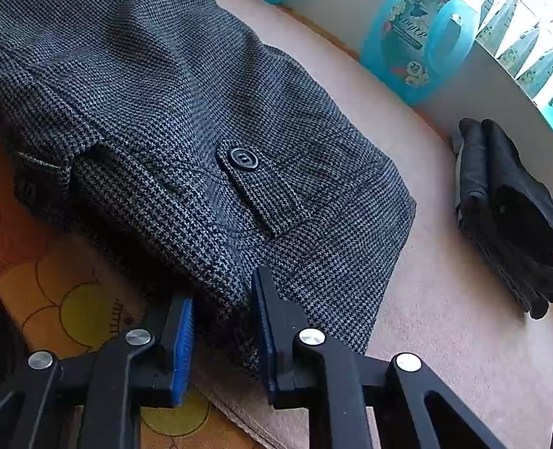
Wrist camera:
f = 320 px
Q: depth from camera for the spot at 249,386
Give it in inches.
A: Roughly 5.4 in.
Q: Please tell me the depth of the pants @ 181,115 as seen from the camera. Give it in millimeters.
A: Roughly 128 mm.
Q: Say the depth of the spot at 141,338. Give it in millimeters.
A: Roughly 72 mm.
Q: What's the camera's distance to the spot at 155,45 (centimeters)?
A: Roughly 14.5 cm.
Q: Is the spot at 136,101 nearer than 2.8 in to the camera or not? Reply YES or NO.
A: NO.
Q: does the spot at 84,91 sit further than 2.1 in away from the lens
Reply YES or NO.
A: YES.
